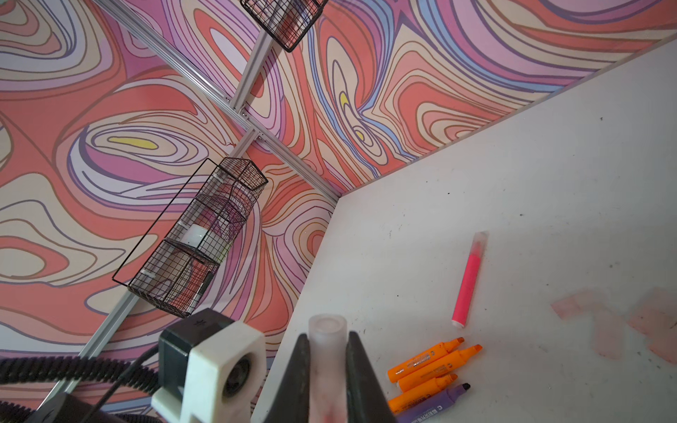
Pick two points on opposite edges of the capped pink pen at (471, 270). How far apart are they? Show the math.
Real span ≈ 13.6 cm
Opposite edges: (457, 325), (482, 232)
Span in the image = √((482 − 457)² + (325 − 232)²) = 96 px
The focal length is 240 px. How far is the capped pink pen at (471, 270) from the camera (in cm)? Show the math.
Distance from the camera = focal length × real span / span in the image = 240 × 13.6 / 96 = 34.0 cm
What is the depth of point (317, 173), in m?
0.89
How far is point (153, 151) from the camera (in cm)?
63.9
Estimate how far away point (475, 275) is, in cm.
33.4
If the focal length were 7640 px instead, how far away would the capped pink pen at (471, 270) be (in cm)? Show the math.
Distance from the camera = focal length × real span / span in the image = 7640 × 13.6 / 96 = 1082.3 cm
